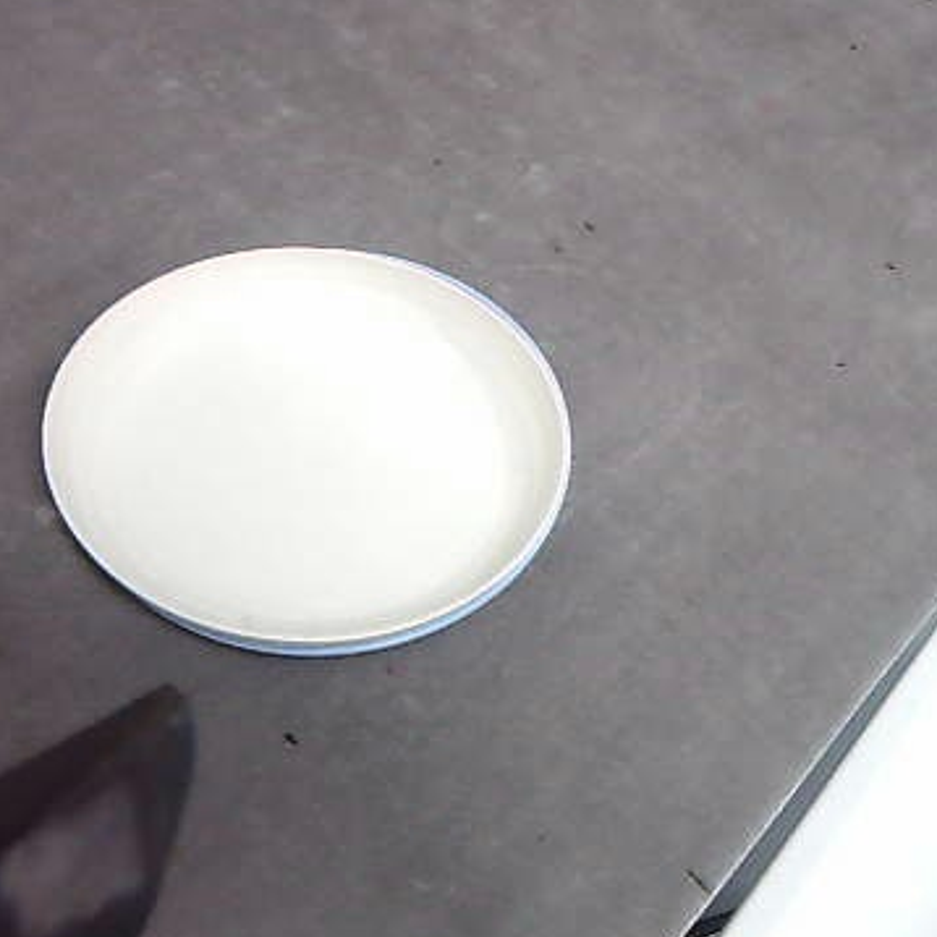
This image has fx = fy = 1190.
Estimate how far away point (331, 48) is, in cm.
65.7
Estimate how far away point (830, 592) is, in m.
0.52
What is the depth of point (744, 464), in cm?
55.1
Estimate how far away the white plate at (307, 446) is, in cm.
47.2
